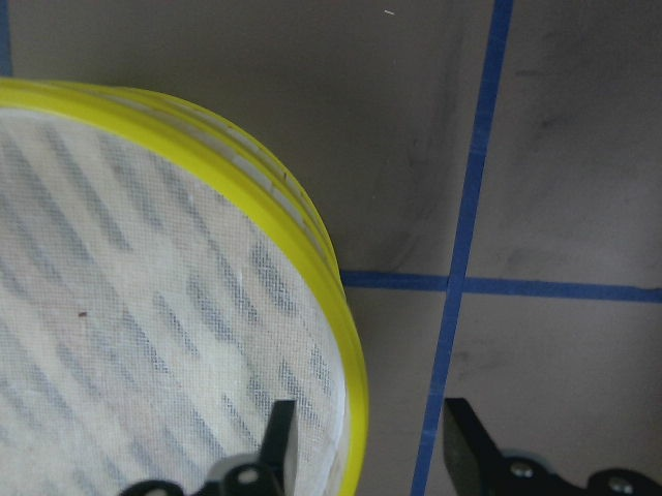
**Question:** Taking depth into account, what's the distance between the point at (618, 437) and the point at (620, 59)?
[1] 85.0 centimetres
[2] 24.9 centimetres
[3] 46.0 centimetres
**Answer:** 2

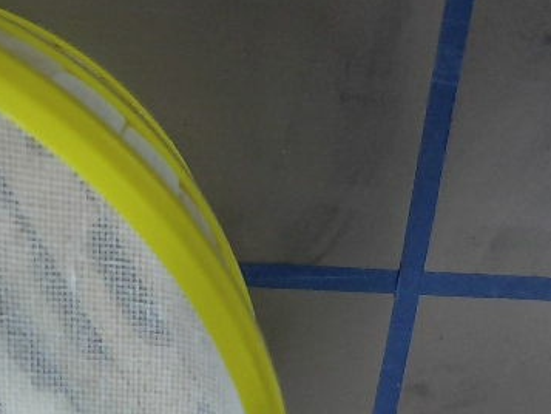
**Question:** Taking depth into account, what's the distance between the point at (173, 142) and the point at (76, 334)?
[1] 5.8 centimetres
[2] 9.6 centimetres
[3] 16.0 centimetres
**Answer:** 2

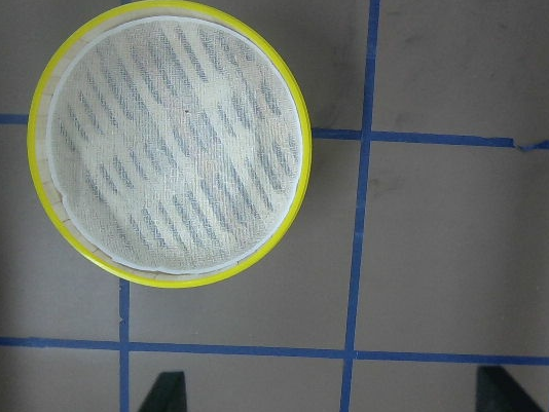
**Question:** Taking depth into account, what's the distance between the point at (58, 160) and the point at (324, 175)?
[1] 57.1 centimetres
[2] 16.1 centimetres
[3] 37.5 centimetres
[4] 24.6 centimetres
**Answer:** 4

